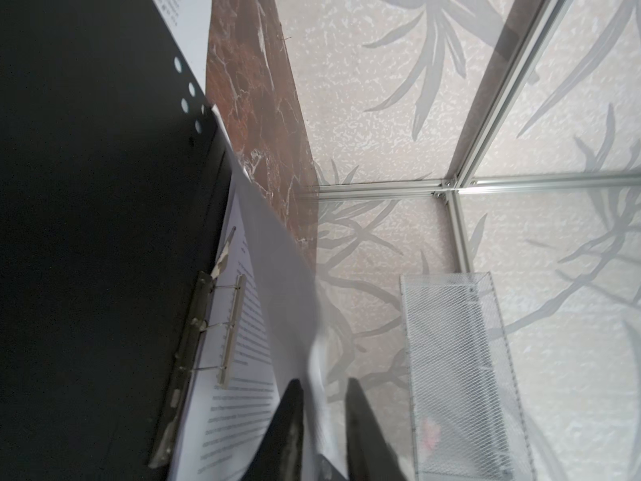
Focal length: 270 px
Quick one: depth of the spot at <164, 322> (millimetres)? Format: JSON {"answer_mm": 149}
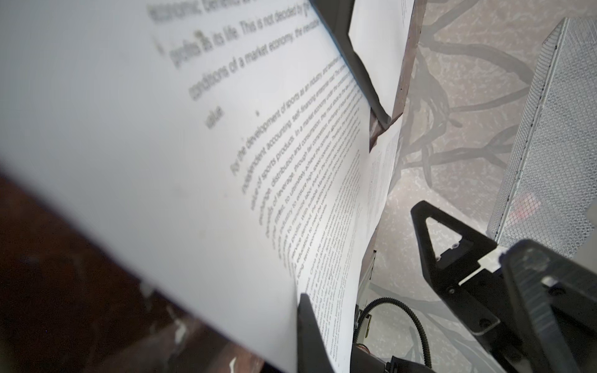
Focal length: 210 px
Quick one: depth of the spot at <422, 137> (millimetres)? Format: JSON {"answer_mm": 504}
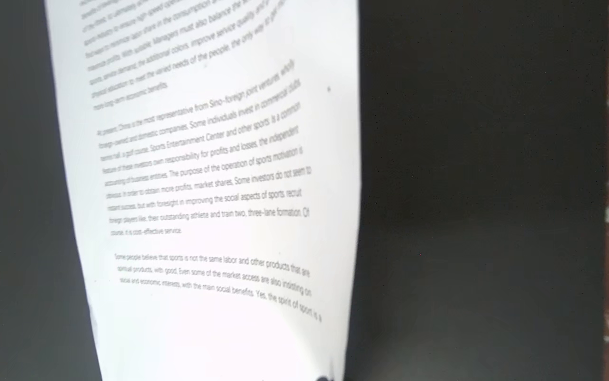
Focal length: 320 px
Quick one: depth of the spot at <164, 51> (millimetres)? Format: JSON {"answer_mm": 185}
